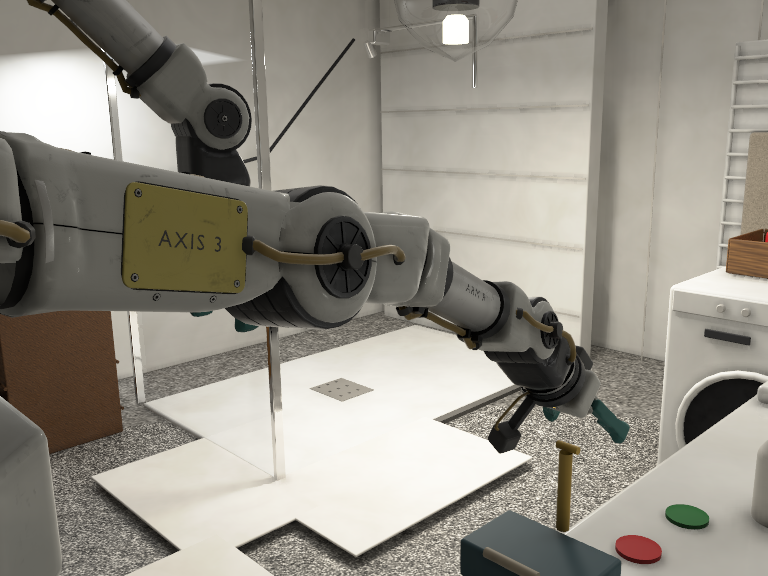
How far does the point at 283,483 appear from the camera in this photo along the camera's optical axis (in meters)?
2.837

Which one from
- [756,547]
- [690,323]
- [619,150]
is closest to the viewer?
[756,547]

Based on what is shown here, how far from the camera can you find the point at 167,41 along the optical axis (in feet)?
2.124

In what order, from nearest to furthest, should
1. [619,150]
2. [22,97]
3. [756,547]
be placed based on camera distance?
[756,547]
[22,97]
[619,150]

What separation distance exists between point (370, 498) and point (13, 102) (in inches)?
102.32

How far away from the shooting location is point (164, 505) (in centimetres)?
268.6

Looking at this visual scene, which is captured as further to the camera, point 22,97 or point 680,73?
point 680,73

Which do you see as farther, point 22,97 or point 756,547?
point 22,97

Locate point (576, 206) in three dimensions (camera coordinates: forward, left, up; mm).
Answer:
(4123, -1100, 466)

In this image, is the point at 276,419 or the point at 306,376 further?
the point at 306,376

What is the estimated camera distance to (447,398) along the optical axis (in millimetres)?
3732

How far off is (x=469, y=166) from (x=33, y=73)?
253.6cm

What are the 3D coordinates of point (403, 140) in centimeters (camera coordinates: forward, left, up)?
(501.5, -13.6, 102.5)

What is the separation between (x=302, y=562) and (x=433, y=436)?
1.007m

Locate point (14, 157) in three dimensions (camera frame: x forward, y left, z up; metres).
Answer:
(0.305, 0.156, 0.055)

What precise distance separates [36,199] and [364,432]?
3.116m

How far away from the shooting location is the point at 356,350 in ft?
14.923

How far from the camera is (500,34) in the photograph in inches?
169.31

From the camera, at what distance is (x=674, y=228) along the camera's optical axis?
4141 mm

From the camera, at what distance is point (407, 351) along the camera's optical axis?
4513 mm

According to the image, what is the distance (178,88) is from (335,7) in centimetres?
451.1

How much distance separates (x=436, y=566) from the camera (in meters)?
2.366

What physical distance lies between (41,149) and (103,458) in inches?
124.89
